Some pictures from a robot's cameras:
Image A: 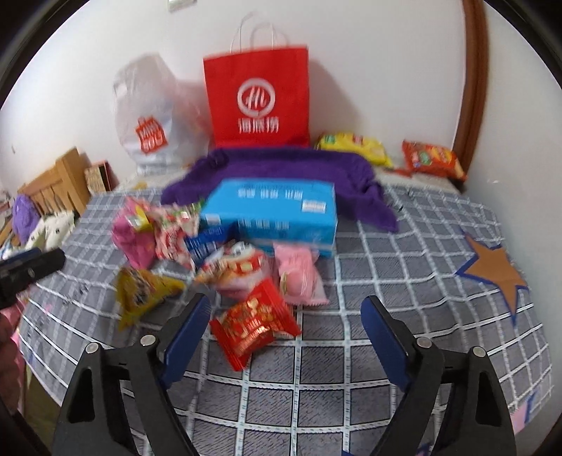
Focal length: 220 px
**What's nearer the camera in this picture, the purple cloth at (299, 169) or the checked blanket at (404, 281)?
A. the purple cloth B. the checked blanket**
B

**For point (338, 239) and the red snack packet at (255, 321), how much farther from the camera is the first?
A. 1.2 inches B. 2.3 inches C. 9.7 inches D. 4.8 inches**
D

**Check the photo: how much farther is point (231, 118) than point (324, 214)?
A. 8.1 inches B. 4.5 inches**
A

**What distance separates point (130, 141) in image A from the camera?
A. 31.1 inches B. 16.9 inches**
B

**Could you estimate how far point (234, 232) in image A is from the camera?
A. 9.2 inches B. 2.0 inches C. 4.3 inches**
A

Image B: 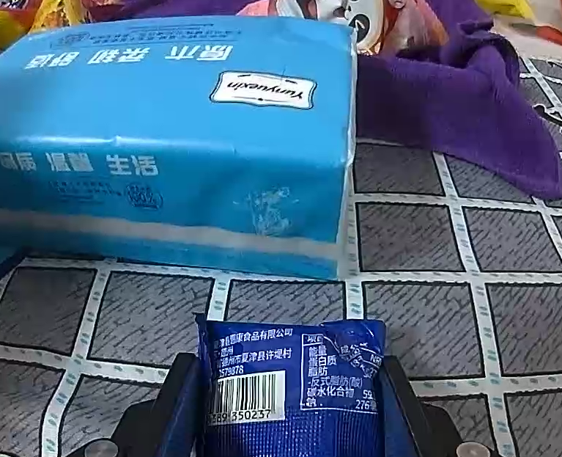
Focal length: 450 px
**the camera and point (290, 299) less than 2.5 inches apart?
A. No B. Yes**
A

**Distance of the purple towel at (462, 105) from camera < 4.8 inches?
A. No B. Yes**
A

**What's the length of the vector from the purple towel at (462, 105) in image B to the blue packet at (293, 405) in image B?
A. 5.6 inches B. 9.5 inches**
A

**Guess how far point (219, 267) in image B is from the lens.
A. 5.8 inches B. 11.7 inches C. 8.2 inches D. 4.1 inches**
A

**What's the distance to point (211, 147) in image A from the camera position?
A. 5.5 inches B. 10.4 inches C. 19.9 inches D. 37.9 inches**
C

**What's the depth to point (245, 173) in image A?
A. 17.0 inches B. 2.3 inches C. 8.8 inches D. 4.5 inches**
A

